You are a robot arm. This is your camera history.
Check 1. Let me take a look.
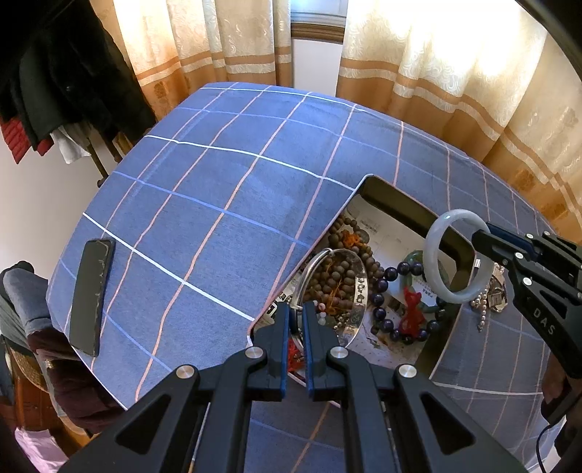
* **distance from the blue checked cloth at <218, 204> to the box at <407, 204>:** 21.3 cm
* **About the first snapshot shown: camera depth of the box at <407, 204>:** 21.1 cm
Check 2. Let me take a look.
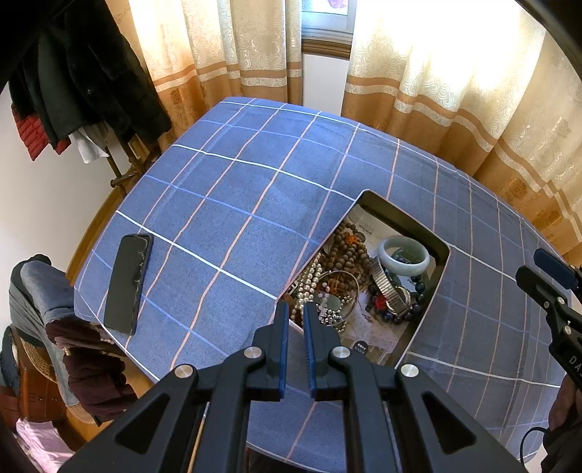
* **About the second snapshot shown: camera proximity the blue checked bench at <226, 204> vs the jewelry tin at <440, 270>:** the jewelry tin
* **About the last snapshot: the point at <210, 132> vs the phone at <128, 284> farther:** the point at <210, 132>
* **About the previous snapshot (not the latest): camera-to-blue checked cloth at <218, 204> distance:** 25.1 cm
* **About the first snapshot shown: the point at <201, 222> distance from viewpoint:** 24.1 cm
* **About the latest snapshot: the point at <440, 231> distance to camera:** 30.9 cm
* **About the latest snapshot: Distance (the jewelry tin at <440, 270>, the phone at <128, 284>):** 44.9 cm
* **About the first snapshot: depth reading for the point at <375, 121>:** 31.3 cm
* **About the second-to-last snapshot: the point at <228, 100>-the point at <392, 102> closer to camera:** the point at <228, 100>
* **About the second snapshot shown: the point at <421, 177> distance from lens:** 35.2 cm
